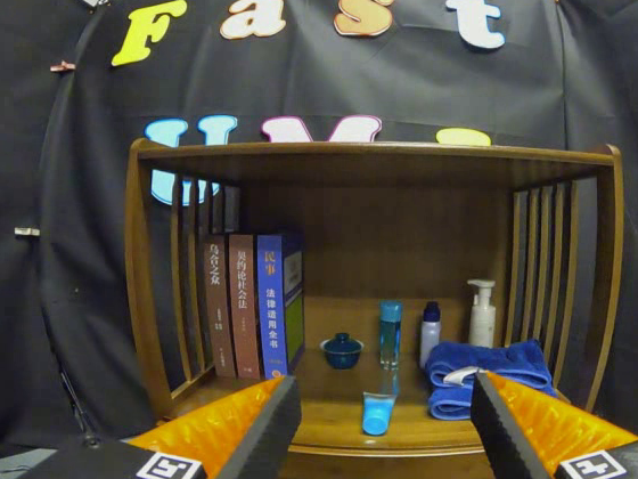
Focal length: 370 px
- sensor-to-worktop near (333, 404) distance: 0.494 metres
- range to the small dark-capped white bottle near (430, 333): 0.587 metres
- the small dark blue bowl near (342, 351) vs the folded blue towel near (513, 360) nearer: The folded blue towel
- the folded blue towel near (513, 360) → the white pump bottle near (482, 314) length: 0.139 metres
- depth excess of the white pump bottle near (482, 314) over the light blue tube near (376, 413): 0.129 metres
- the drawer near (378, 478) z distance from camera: 0.361 metres
